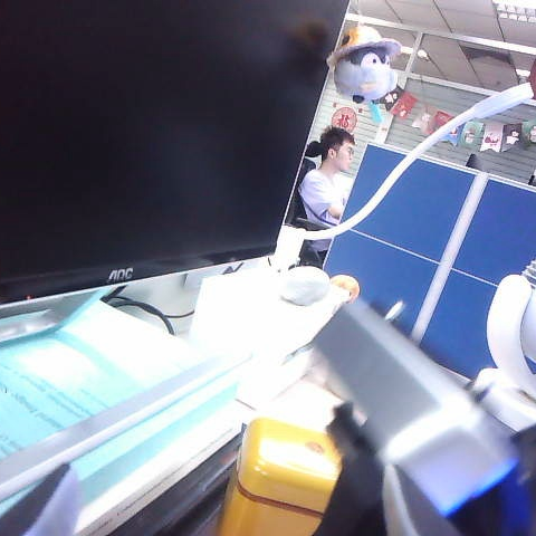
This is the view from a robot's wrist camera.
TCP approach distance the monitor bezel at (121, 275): 23.6 cm
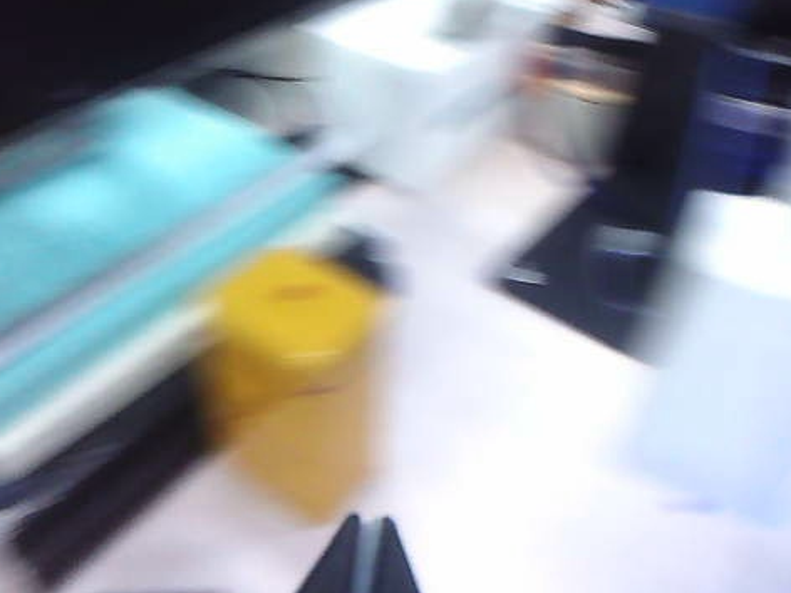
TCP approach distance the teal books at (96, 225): 33.9 cm
